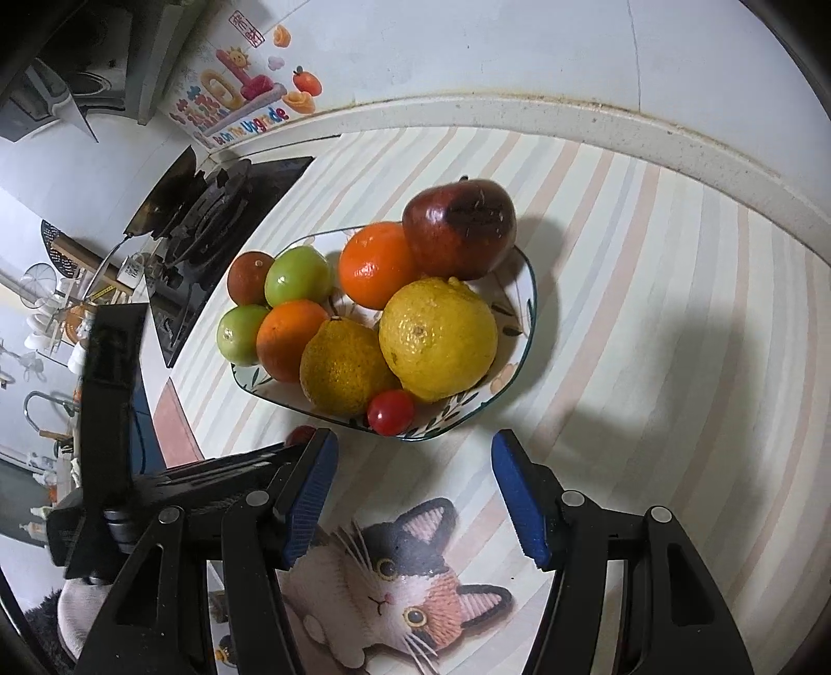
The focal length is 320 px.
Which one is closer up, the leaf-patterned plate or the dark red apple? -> The dark red apple, by the look of it.
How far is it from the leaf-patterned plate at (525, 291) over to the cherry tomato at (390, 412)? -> Roughly 10.4 centimetres.
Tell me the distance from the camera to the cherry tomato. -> Roughly 16.7 centimetres.
